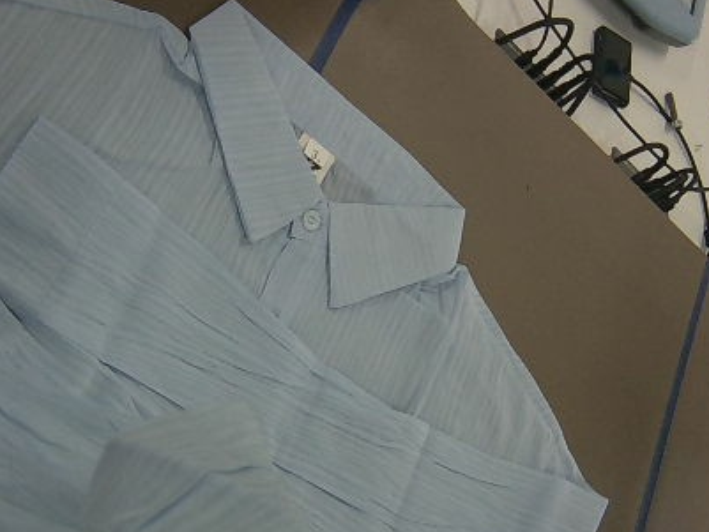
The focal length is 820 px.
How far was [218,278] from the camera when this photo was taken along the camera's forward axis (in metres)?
0.447

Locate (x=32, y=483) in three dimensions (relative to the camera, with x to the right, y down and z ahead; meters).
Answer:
(-0.149, 0.100, 0.367)

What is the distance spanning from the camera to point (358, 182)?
0.517 metres

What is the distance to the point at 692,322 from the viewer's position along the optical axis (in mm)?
711

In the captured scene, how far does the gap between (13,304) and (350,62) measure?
0.266 metres

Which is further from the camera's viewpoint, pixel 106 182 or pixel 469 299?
pixel 469 299

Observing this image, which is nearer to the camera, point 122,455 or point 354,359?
point 122,455

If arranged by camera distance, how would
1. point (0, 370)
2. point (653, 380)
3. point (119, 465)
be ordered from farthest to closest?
point (653, 380) > point (0, 370) > point (119, 465)

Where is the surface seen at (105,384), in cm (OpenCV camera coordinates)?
(-12.3, 5.8, 39.7)

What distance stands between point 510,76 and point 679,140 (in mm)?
390

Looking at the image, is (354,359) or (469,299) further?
(469,299)

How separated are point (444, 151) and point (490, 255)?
0.079 metres

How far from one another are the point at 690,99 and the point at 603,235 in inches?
15.01

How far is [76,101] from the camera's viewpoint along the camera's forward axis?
419 mm

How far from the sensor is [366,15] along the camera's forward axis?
0.546m

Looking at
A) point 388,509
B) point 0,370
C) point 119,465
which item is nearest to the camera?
point 119,465

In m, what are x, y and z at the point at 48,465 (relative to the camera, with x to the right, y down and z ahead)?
(-0.143, 0.094, 0.374)

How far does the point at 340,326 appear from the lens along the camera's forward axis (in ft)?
1.617

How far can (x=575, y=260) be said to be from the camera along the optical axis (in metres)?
0.633

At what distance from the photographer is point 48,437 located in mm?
376

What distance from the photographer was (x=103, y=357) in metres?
0.399

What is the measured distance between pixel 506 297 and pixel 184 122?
25.7 centimetres

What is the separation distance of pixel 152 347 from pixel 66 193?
0.288ft
